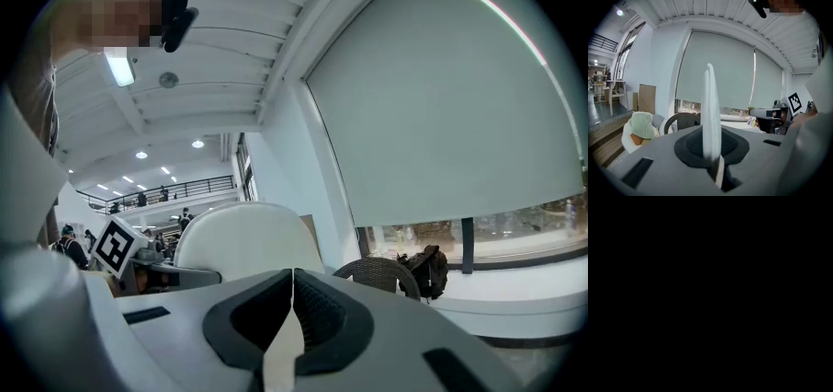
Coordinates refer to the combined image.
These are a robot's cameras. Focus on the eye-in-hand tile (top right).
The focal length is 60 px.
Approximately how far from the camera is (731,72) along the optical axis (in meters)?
1.157

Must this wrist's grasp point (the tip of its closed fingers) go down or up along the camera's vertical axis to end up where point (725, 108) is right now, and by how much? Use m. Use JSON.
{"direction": "down", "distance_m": 0.244}

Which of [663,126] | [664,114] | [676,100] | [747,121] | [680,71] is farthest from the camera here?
[747,121]

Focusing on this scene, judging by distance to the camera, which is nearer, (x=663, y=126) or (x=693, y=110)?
(x=663, y=126)

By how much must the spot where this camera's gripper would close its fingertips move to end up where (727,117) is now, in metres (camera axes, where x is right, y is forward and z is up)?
(0.449, 1.366, -0.492)

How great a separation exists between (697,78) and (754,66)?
1.465 m

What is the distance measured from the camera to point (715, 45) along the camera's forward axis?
1058 millimetres

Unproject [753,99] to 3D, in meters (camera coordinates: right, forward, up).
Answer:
(1.086, 1.267, -0.056)

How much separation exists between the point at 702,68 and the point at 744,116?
1835 millimetres

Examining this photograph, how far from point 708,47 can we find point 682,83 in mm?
990

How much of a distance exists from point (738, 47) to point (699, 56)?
101.2 centimetres

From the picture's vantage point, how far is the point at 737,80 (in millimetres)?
1186

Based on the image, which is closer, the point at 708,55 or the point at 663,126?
the point at 663,126

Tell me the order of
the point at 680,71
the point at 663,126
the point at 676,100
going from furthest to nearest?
the point at 676,100, the point at 680,71, the point at 663,126

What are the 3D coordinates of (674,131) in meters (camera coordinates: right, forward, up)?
(-0.768, 1.034, -0.739)

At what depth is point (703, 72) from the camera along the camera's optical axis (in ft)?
3.688

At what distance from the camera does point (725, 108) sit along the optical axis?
4.945 ft

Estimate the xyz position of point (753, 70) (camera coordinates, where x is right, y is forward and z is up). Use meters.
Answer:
(1.092, 1.178, 0.688)

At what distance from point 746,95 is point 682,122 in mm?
1428

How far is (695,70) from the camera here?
1.108m

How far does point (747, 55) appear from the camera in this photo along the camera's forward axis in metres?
1.122

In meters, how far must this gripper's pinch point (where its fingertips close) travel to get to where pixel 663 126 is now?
1.218

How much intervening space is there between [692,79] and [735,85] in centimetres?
92.3

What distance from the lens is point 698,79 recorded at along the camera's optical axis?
44.75 inches

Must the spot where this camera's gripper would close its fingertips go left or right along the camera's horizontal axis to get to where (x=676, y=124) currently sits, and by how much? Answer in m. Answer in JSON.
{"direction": "left", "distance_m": 0.696}

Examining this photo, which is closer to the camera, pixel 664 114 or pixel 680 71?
pixel 664 114

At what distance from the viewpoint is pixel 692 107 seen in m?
1.616
